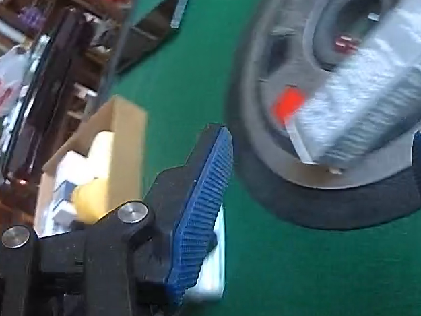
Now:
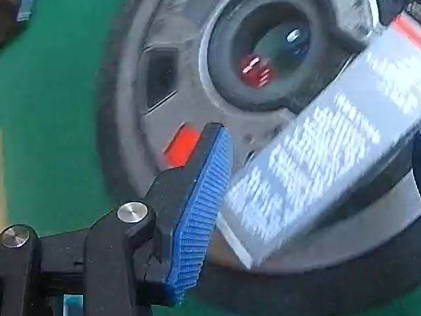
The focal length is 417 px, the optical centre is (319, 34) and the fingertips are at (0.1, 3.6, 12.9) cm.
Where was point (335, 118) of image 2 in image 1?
[374, 52]
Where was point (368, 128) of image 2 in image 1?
[395, 57]
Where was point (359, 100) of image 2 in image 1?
[391, 39]
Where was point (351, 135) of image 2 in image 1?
[381, 60]
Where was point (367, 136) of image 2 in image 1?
[391, 60]
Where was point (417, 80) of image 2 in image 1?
out of view
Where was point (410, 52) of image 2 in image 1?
out of view
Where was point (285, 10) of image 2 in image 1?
out of view
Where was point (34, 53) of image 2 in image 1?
[181, 51]
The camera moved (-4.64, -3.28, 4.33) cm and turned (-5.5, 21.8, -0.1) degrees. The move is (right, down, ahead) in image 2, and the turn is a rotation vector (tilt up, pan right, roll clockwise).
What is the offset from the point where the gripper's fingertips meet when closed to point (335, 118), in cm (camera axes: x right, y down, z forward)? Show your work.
Match in image 1: (374, 52)
Lens distortion: small
Without the rotation = (374, 52) rotated by (5.5, -21.8, 0.1) degrees = (213, 11)
Parallax in x = 213 - 335 = -122 px
Pixels from centre = 213 - 319 = -106 px
Depth = (focal length · move right - pixels from centre · move ahead) / parallax = (417 · (-4.64) - (-106) · 4.33) / (-122) = (-1934.88 - (-458.98)) / (-122) = -1475.9 / (-122) = 12.1 cm
Right of the camera = (x - centre x) · depth / focal length = (335 - 319) · 12.1 / 417 = 0.5 cm
Down from the camera = (y - centre y) · depth / focal length = (118 - 34) · 12.1 / 417 = 2.4 cm
Offset = (right, down, depth) - fingertips = (0.5, 2.4, 12.1) - (0.1, 3.6, 12.9) = (0.4, -1.2, -0.8) cm
Between the fingers? maybe
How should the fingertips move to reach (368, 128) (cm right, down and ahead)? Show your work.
Match in image 1: (395, 57)
Lens distortion: small
Without the rotation = (395, 57) rotated by (5.5, -21.8, 0.1) degrees = (234, 16)
Parallax in x = 234 - 368 = -134 px
Pixels from centre = 234 - 319 = -85 px
Depth = (focal length · move right - pixels from centre · move ahead) / parallax = (417 · (-4.64) - (-85) · 4.33) / (-134) = (-1934.88 - (-368.05)) / (-134) = -1566.83 / (-134) = 11.7 cm
Right of the camera = (x - centre x) · depth / focal length = (368 - 319) · 11.7 / 417 = 1.4 cm
Down from the camera = (y - centre y) · depth / focal length = (128 - 34) · 11.7 / 417 = 2.6 cm
Offset = (right, down, depth) - fingertips = (1.4, 2.6, 11.7) - (0.1, 3.6, 12.9) = (1.3, -1.0, -1.2) cm
Between the fingers? maybe
